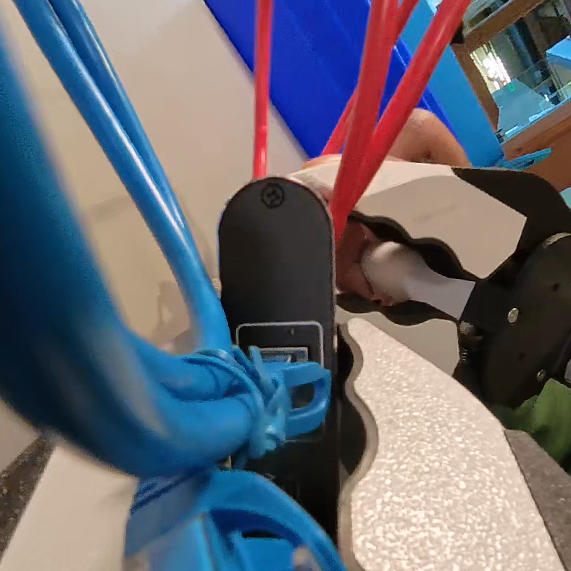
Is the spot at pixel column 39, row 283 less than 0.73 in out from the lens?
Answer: no
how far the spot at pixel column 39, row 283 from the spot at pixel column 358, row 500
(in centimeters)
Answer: 5.5
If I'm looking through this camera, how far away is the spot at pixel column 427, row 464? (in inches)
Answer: 3.3
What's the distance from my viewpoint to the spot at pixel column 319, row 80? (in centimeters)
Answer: 49.7
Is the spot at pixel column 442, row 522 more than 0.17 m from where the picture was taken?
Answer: no
